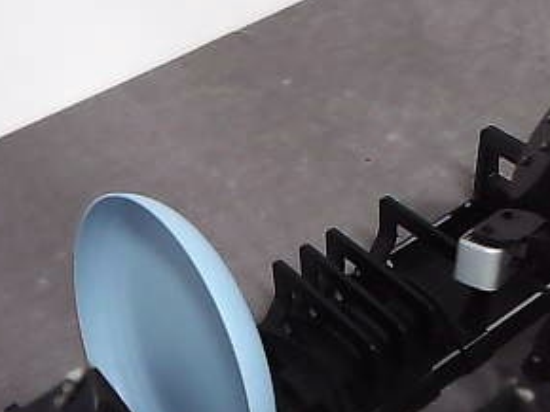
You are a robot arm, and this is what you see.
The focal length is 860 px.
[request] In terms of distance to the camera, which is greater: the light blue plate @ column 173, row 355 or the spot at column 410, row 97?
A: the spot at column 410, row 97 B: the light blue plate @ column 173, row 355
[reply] A: the spot at column 410, row 97
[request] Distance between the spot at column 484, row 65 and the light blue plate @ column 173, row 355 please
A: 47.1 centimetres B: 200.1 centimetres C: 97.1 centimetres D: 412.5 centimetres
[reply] A: 47.1 centimetres
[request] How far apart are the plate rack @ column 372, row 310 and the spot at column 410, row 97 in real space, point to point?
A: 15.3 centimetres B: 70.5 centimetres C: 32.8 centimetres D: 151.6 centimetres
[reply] C: 32.8 centimetres
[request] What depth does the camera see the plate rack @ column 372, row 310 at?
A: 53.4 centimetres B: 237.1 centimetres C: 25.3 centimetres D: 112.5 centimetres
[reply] A: 53.4 centimetres
